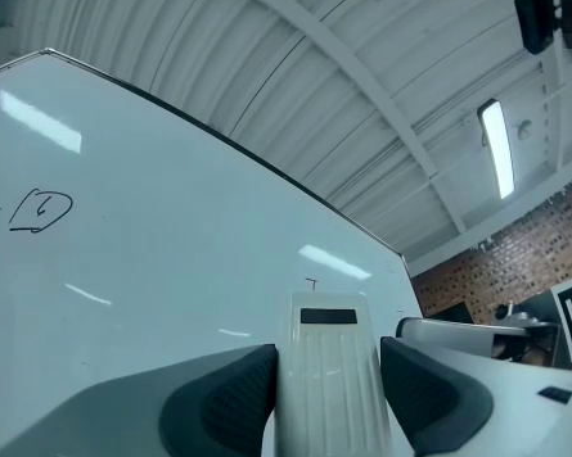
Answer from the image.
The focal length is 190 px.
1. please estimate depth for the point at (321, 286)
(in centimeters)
30.6
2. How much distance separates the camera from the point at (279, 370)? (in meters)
0.077
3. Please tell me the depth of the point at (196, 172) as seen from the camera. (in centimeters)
28.5
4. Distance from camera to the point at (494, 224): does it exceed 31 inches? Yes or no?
yes
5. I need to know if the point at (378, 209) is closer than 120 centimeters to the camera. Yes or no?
no
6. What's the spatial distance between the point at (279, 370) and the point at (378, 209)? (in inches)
87.2
